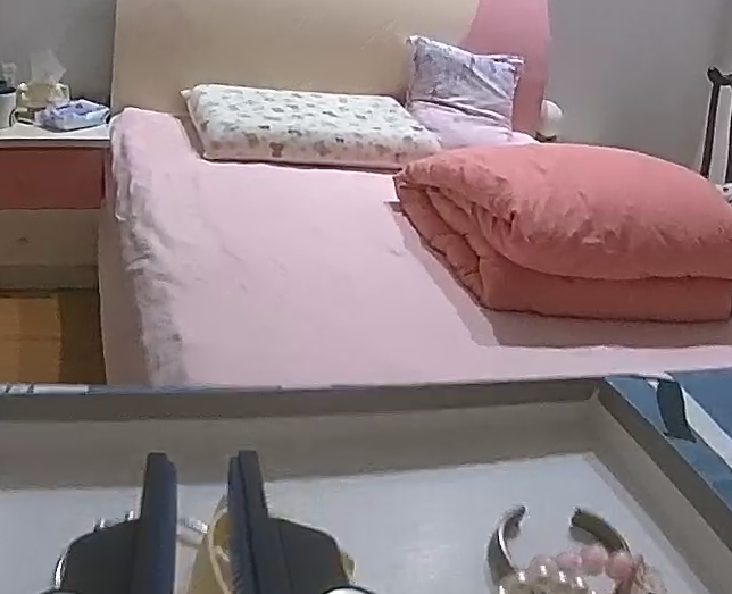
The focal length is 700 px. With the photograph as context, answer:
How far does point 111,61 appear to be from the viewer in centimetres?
184.8

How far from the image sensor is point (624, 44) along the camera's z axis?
2.464 m

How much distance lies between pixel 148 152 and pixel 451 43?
3.558ft

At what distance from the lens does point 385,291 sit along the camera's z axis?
1.198 metres

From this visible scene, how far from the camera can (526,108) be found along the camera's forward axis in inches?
90.25

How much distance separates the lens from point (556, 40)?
7.728ft

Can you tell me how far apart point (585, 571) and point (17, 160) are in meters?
1.692

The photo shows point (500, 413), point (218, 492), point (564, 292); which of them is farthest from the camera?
point (564, 292)

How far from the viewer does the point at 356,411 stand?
314 mm

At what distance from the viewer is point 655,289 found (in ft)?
4.180

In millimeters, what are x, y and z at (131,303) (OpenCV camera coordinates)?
(-388, 11, 1114)

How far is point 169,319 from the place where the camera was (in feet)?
3.225

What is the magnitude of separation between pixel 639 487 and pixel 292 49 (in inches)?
73.73

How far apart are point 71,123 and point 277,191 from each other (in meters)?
0.631

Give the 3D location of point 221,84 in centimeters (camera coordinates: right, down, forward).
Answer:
(-40.4, -62.1, 193.9)

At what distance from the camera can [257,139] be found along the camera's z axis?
5.397ft

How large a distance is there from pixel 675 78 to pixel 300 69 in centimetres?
164.7

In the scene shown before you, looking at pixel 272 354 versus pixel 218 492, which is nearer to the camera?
pixel 218 492

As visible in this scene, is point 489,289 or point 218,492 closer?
point 218,492

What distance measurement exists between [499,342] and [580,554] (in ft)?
2.868

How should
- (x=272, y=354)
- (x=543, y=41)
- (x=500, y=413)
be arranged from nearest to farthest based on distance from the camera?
(x=500, y=413) < (x=272, y=354) < (x=543, y=41)

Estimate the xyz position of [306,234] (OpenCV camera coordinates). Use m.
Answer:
(-0.113, -0.120, 1.338)

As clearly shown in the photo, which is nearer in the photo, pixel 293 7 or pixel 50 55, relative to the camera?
pixel 50 55
